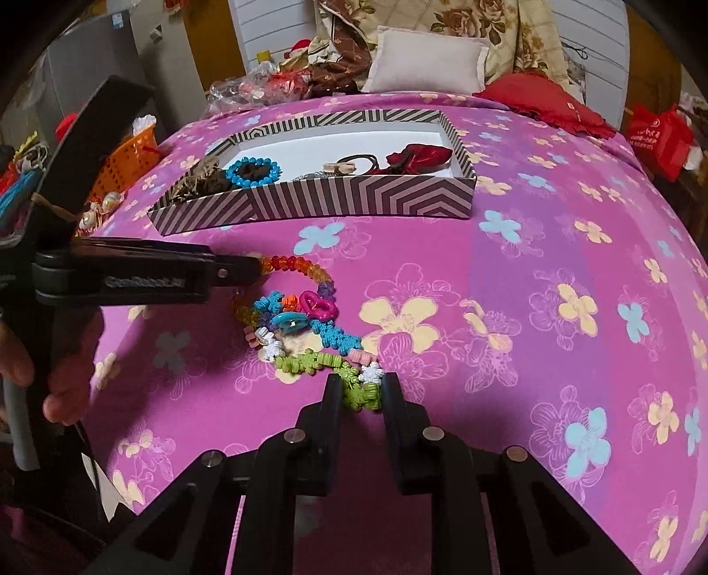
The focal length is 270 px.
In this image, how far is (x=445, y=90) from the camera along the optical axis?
618 millimetres

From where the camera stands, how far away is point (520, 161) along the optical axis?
26.5 centimetres

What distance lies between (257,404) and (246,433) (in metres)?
0.017

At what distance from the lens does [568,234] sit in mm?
180

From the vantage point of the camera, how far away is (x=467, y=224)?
195mm

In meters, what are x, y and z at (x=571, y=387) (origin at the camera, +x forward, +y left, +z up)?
(0.113, -0.119, -0.040)

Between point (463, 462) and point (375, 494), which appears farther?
point (375, 494)

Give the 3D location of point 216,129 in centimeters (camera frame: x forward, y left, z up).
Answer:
(58.9, 41.2, 54.3)

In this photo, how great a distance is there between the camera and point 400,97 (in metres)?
0.420

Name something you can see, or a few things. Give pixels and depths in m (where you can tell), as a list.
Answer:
- green bracelet (351, 376)
- striped box (349, 194): 0.195 m

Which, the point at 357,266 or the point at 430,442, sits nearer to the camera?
the point at 430,442

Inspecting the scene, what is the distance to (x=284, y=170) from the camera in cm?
28.8

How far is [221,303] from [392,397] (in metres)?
0.141

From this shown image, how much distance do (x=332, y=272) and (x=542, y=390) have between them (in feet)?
0.482

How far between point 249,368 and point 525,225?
0.765ft

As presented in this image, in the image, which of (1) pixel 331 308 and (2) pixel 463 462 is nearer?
(2) pixel 463 462

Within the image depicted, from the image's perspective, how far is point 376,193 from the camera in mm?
190

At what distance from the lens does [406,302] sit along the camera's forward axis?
0.159 m
